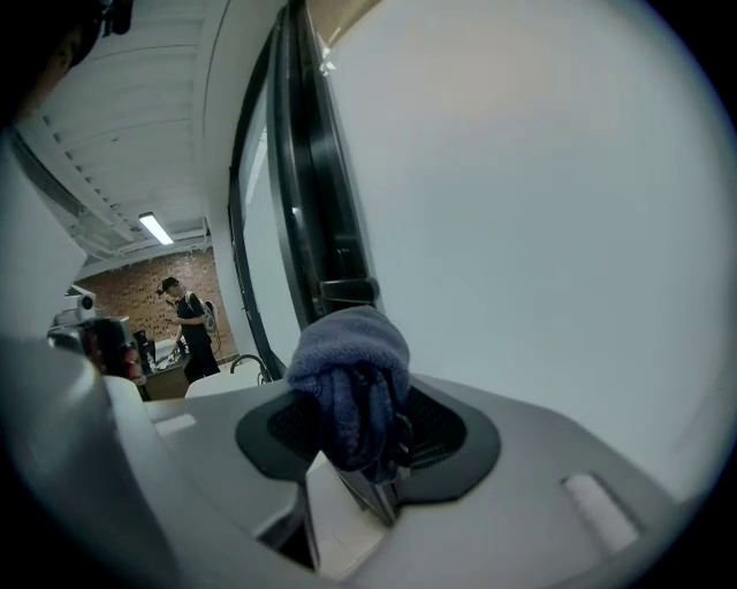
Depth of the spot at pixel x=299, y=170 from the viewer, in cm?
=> The depth is 25.0cm.
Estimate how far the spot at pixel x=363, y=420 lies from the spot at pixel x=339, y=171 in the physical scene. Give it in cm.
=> About 28.1cm, straight-line.
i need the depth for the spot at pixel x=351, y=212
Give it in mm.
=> Maybe 226mm.
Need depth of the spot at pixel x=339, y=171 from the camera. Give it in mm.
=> Roughly 222mm from the viewpoint.
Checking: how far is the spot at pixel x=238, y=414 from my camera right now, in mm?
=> Around 50mm.
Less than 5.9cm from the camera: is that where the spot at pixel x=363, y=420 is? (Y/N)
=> N.
